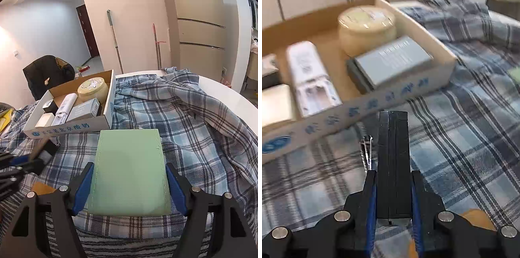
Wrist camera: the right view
Q1. How far off is the long black block seen at (393, 165) from the white square seen at (269, 108)?
a. 13.7 cm b. 28.5 cm c. 19.8 cm d. 40.9 cm
A1. a

Q2. How far away does the long black block seen at (393, 165) sit from the point where this was shot?
a. 5.0 cm b. 10.7 cm
A2. b

Q3. Between the cardboard box seen at (340, 124) and the white remote seen at (311, 75), which is further from where the shot was taken?
a. the cardboard box b. the white remote
A3. b

Q4. Looking at the long black block seen at (393, 165), how wide is it?
a. 1.7 cm b. 3.3 cm
A4. a

